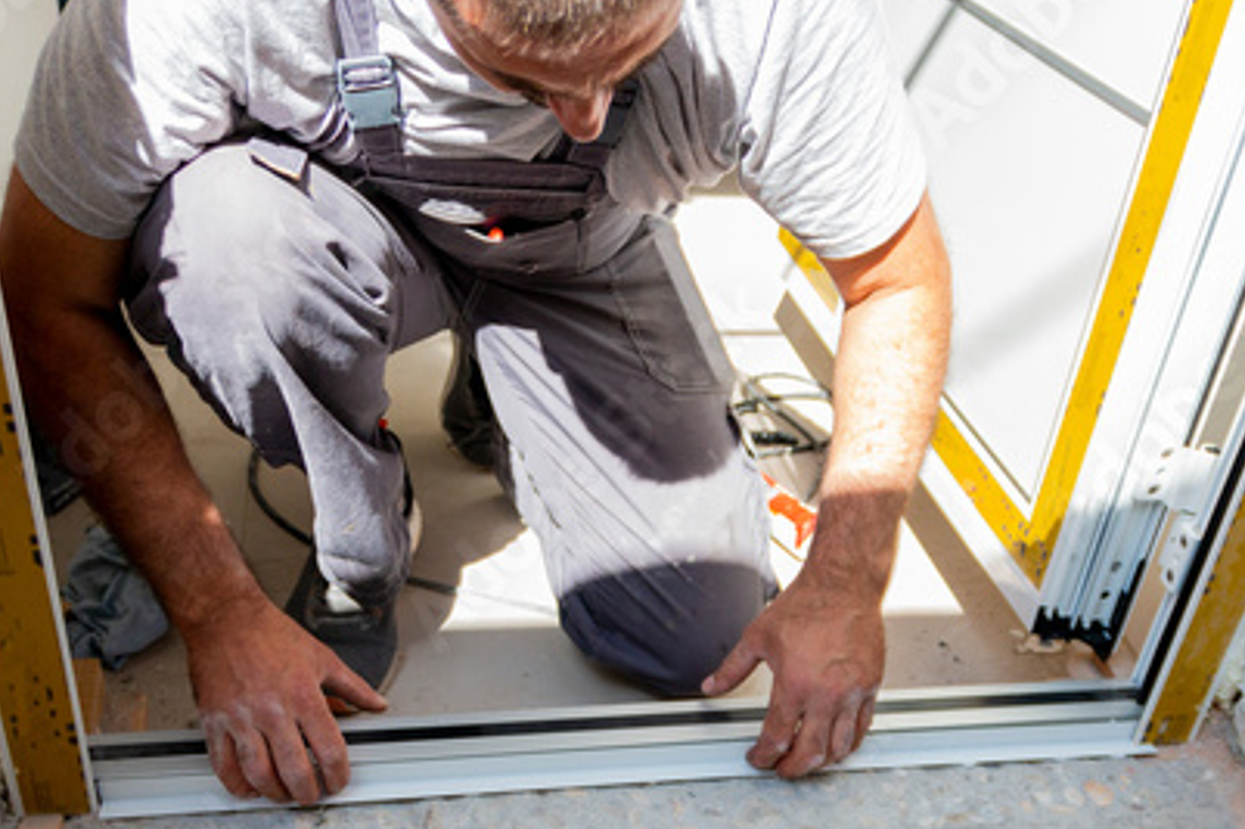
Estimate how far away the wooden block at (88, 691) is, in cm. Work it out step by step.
Edges: (85, 658), (98, 732)
Real size: about 8.2 cm
Apparent size = sqrt((98 - 85)^2 + (732 - 658)^2) = 75 px
Focal length: about 1210 px
Distance = focal length * real size / apparent size = 1210 * 8.2 / 75 = 132.3 cm
